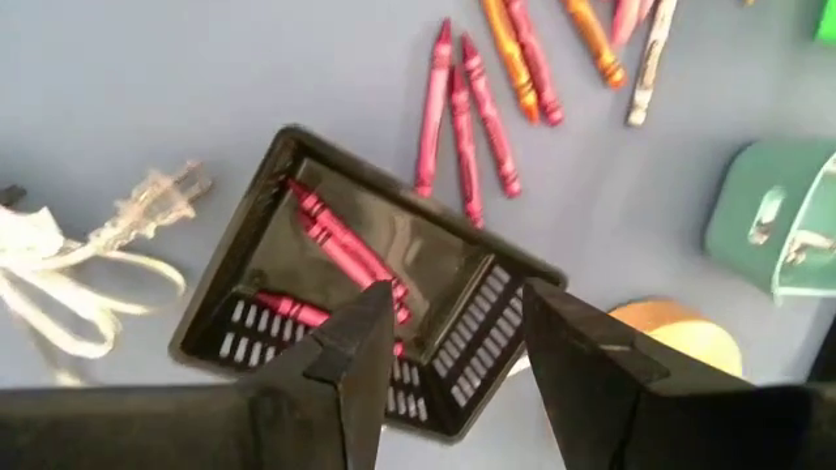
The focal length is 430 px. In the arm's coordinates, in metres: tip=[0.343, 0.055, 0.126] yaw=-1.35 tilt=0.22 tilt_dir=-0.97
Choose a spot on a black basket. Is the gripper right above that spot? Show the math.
Black basket: at (468, 272)
Spot straight below the gripper: (386, 203)
Offset right in the picture: about 0.049 m
Offset up in the picture: about -0.045 m
Picture right, in the arm's axes = (cos(yaw), sin(yaw)) = (cos(-1.35), sin(-1.35)) = (0.219, -0.976)
Picture up, in the arm's axes = (-sin(yaw), cos(yaw)) = (0.976, 0.219)
Move = offset right * picture right + offset up * picture up = 0.049 * (0.219, -0.976) + (-0.045) * (0.976, 0.219) = (-0.033, -0.058) m
Target = tip + move = (0.343, 0.055) + (-0.033, -0.058) = (0.310, -0.003) m
Distance to move = sqrt((-0.033)^2 + (-0.058)^2) = 0.067 m
Lined up (within 0.02 m)? 0.067 >= 0.02, so no
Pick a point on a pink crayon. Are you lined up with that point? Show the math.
Pink crayon: at (486, 105)
Spot straight below the gripper: (386, 203)
Offset right in the picture: about 0.054 m
Offset up in the picture: about 0.052 m
Picture right, in the arm's axes = (cos(yaw), sin(yaw)) = (cos(-1.35), sin(-1.35)) = (0.219, -0.976)
Picture up, in the arm's axes = (-sin(yaw), cos(yaw)) = (0.976, 0.219)
Move = offset right * picture right + offset up * picture up = 0.054 * (0.219, -0.976) + 0.052 * (0.976, 0.219) = (0.063, -0.041) m
Target = tip + move = (0.343, 0.055) + (0.063, -0.041) = (0.406, 0.014) m
Distance to move = sqrt(0.063^2 + (-0.041)^2) = 0.075 m
Lined up (within 0.02 m)? 0.075 >= 0.02, so no
